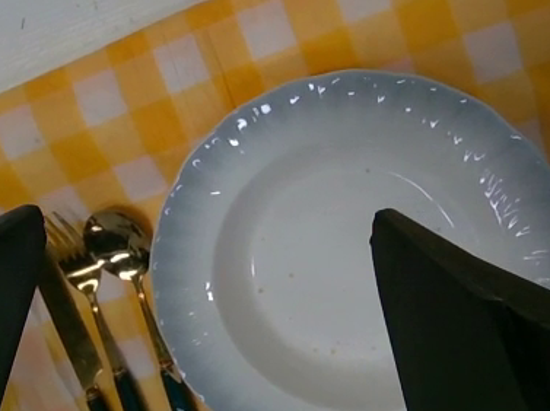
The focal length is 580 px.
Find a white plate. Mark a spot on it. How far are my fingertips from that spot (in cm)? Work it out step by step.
Where the fingertips would meet: at (204, 221), depth ≈ 14.9 cm
White plate: at (267, 300), depth ≈ 31.8 cm
Ahead = object depth − fingertip depth = 31.8 − 14.9 = 16.9 cm
Right of the fingertips ≈ 2.8 cm
Down from the fingertips ≈ 6.6 cm
Distance = √(ahead² + right² + down²) = √(16.9² + 2.8² + 6.6²) = 18.4 cm
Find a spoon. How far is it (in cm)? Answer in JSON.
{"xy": [115, 239], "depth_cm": 31.4}
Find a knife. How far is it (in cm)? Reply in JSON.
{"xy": [66, 319], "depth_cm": 34.6}
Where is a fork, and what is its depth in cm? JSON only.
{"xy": [79, 268], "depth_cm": 33.2}
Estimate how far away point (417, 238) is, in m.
0.118
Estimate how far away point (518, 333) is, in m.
0.072
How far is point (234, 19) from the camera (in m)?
0.295
